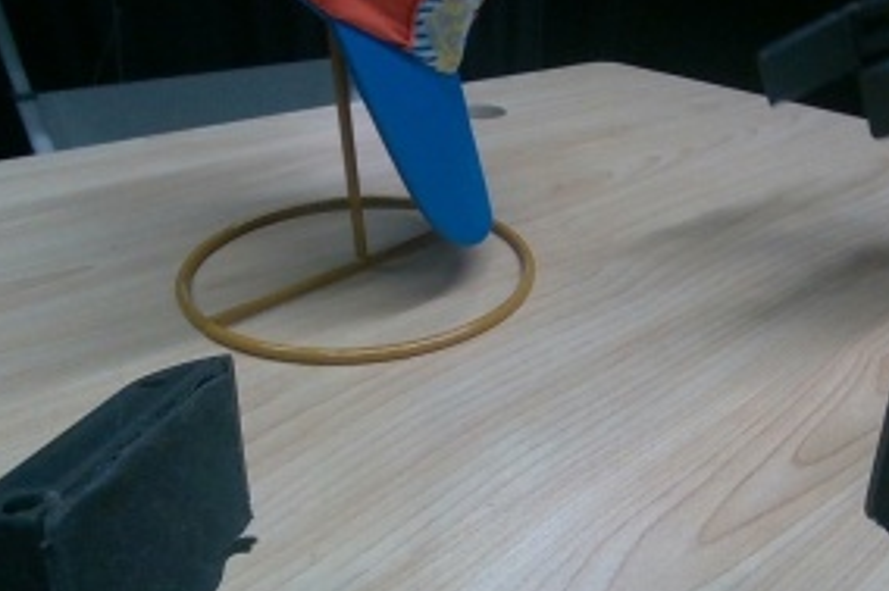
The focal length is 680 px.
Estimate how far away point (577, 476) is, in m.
0.206
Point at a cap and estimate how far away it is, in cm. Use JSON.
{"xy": [399, 29], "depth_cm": 23.1}
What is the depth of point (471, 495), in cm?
19.8
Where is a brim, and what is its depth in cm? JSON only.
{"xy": [414, 98], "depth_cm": 24.2}
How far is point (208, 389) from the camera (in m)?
0.081
